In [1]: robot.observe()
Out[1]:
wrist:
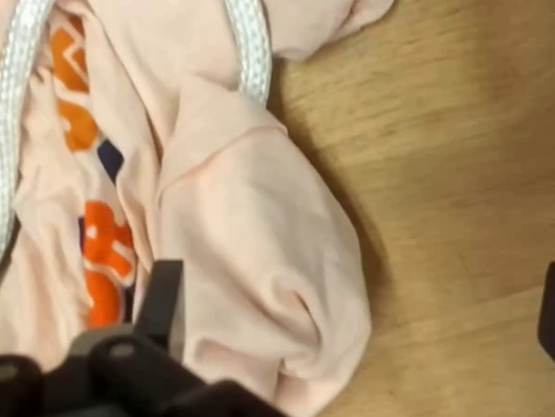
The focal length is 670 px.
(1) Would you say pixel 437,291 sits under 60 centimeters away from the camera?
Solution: yes
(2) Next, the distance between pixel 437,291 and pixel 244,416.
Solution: 20.7 centimeters
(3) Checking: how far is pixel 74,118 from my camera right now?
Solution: 25.9 centimeters
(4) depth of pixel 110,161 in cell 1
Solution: 25.7 centimeters
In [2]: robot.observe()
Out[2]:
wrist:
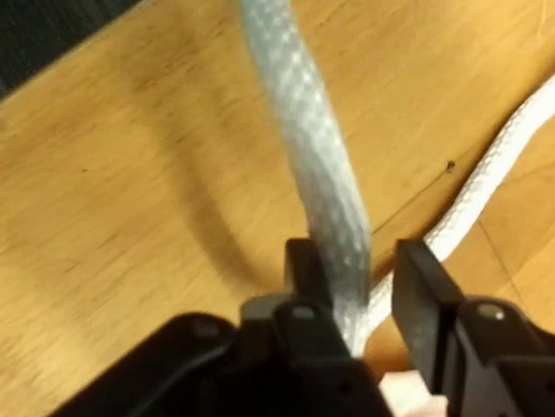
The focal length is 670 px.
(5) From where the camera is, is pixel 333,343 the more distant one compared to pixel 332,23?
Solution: no
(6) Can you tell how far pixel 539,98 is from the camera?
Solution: 33.9 centimeters
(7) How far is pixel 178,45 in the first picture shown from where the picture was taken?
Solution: 26.2 centimeters
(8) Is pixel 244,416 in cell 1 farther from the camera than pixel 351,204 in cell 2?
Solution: no
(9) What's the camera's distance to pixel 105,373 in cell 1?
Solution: 10.9 centimeters
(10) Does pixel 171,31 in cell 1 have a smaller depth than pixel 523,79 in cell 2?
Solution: yes
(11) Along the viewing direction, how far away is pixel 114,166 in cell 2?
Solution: 25.9 centimeters
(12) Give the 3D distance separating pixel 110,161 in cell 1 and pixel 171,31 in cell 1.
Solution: 5.7 centimeters
